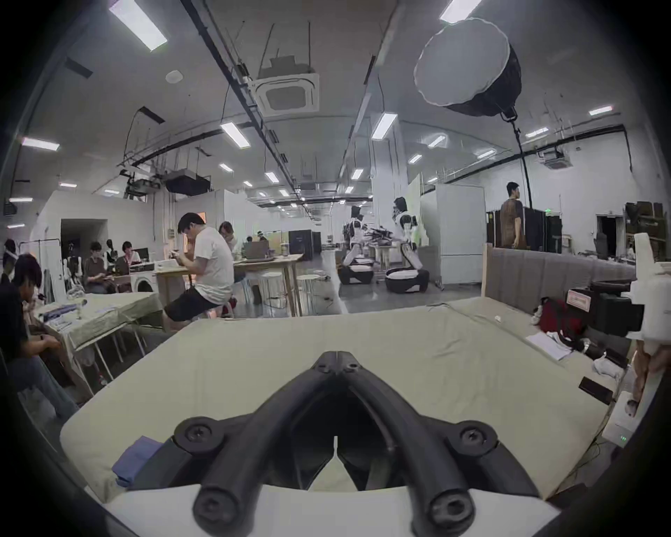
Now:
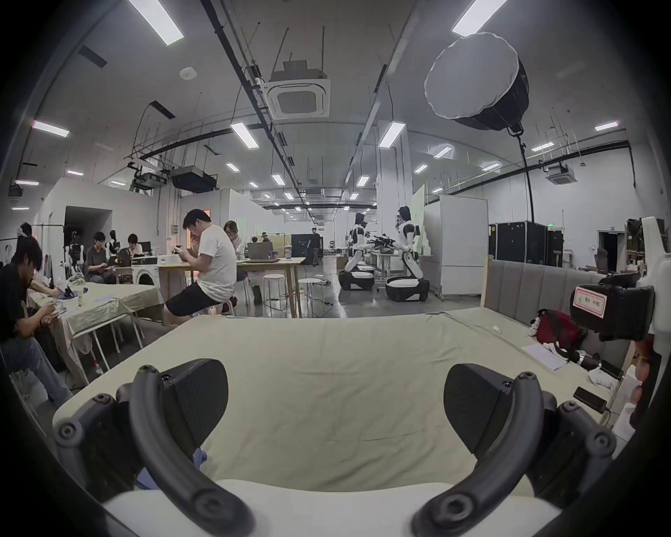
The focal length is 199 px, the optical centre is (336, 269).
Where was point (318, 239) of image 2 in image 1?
[316, 234]
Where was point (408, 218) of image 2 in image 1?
[404, 209]
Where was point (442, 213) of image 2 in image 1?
[438, 202]
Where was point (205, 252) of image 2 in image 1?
[201, 255]
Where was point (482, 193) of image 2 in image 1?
[478, 181]
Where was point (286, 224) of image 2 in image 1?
[282, 222]
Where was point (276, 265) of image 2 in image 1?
[274, 264]
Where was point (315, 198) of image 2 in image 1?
[310, 193]
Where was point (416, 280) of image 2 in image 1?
[416, 271]
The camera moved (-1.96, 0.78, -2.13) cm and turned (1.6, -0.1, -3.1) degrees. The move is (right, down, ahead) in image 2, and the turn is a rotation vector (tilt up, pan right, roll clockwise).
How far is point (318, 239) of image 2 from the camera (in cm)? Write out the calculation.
In image 1: (316, 234)
Lens distortion: small
Corrected for the turn = (316, 234) rotated by (-1.6, 0.1, 3.1) degrees = (318, 239)
Parallax in x = 318 - 318 = 0 px, too small to triangulate
Depth by eye ≈ 759.1 cm
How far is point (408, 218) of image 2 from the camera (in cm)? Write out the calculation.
In image 1: (404, 209)
Lens distortion: small
Corrected for the turn = (404, 209) rotated by (-1.6, 0.1, 3.1) degrees = (407, 219)
Parallax in x = 407 - 408 = -1 px, too small to triangulate
Depth by eye ≈ 304.0 cm
